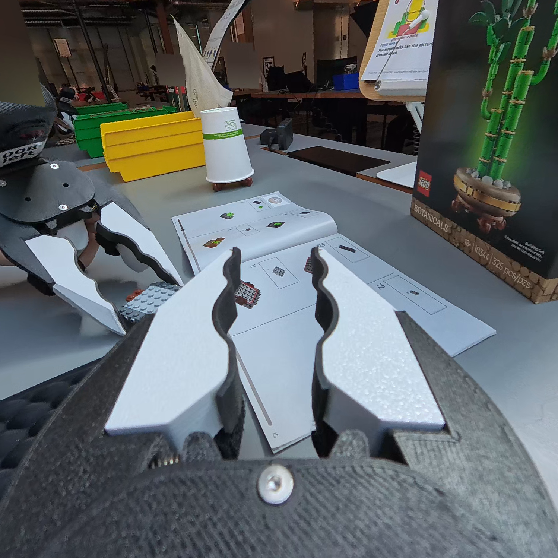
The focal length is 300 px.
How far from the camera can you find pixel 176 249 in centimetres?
37.3

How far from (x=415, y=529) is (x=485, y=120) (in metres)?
0.300

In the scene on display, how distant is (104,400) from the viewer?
0.224 feet

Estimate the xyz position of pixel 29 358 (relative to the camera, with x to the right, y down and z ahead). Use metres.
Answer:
(-0.198, 0.062, 0.240)

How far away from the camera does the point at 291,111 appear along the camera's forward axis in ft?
9.901

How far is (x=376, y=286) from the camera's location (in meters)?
0.274

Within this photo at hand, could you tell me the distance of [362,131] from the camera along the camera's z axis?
2.515 meters

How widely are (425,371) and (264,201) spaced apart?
435 millimetres

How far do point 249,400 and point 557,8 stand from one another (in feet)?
1.001

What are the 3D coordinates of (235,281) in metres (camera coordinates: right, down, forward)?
(-0.018, 0.001, 0.127)

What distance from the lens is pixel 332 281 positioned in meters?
0.107

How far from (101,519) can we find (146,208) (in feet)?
1.701

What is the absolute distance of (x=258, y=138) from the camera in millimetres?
949

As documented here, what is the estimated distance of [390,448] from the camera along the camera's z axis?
6.2cm

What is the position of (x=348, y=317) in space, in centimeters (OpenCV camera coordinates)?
(2.1, 1.1, 9.1)

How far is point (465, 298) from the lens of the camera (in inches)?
9.79

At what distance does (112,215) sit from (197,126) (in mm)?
482

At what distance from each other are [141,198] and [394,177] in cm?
45.2
